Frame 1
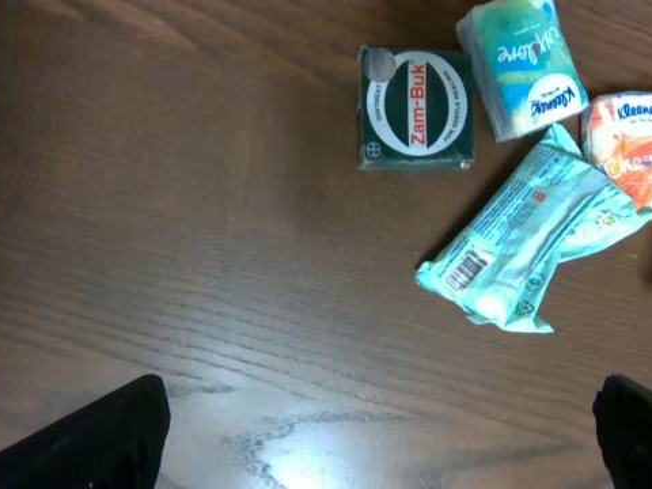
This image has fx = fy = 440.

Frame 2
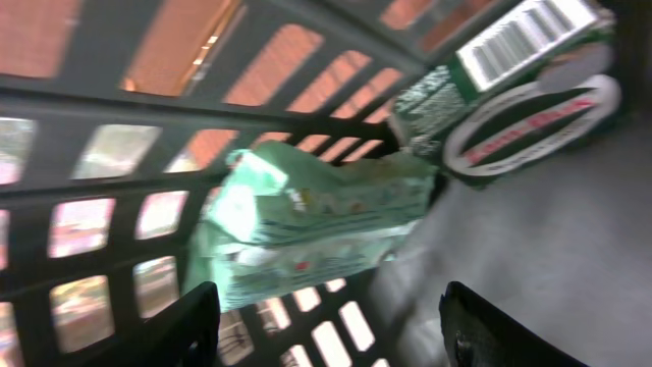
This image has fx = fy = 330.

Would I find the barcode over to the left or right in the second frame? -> right
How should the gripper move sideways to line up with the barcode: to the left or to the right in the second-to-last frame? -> right
